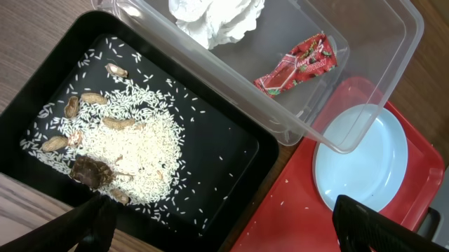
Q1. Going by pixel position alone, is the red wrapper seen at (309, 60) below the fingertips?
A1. no

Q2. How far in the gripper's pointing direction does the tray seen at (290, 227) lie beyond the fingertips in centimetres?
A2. 17.8

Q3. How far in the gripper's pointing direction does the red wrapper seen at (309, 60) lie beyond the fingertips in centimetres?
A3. 25.7

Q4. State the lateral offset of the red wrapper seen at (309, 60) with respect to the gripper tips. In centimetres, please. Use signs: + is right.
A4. 12.0

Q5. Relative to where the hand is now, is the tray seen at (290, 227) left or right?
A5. right

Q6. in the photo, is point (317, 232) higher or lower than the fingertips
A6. lower

